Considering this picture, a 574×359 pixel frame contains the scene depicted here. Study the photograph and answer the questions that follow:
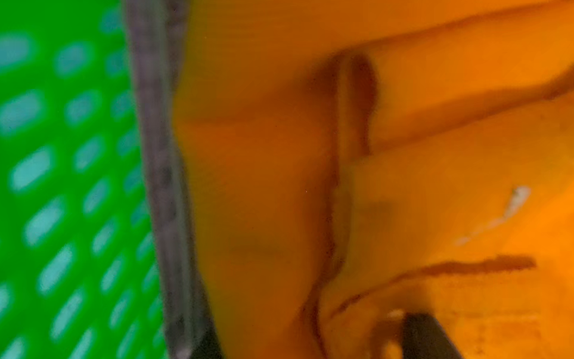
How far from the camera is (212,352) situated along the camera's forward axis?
0.086m

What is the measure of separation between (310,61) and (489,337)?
0.237ft

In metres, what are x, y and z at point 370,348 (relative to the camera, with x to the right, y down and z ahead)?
(0.017, 0.031, 0.085)

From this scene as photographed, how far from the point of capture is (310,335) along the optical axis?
0.088m

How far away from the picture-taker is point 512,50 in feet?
0.220

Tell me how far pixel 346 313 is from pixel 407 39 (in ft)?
0.166

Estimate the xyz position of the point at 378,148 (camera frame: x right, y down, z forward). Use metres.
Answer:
(0.018, -0.006, 0.076)

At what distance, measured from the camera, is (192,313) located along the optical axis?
116 millimetres

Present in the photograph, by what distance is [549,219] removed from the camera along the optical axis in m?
0.083

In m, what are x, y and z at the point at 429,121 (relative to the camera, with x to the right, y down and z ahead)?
(0.026, -0.010, 0.072)

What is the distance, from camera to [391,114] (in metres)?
0.070

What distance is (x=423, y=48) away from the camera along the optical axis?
0.066 meters

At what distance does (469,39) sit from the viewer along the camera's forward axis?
66 mm

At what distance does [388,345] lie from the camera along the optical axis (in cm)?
8.5

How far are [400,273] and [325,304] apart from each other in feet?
0.051
